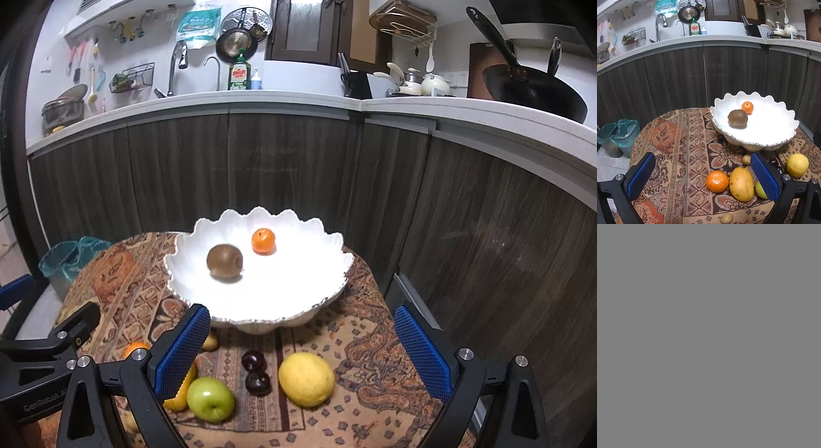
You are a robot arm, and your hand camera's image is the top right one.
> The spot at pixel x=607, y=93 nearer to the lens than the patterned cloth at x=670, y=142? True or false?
false
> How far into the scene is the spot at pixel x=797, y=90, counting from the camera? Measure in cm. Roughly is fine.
about 45 cm
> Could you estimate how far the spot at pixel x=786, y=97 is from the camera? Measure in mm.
about 551 mm
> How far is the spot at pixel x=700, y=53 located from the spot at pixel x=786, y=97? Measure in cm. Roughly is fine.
about 58 cm
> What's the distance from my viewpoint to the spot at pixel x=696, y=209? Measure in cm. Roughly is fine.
about 16 cm
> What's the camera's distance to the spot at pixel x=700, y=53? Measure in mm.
about 659 mm
